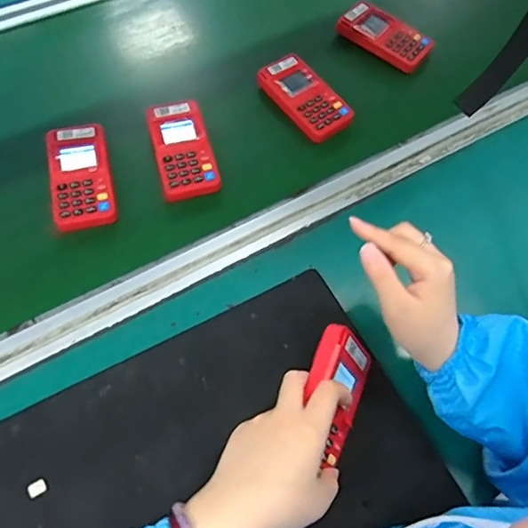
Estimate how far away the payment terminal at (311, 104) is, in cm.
60.6
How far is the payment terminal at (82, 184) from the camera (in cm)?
53.8
